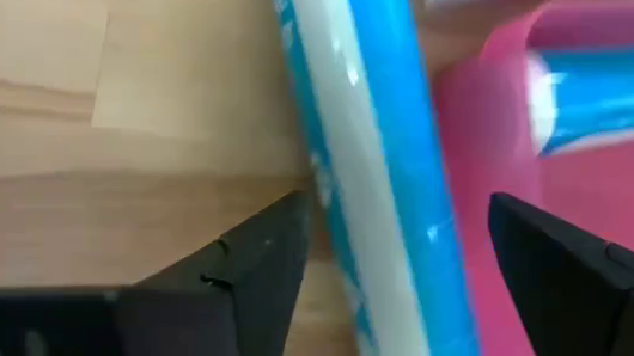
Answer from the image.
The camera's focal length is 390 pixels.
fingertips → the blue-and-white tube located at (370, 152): 0.020 m.
